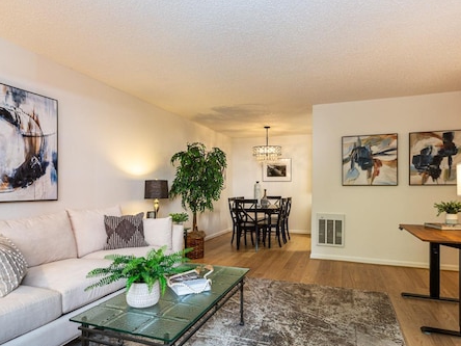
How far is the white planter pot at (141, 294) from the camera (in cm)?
173.1
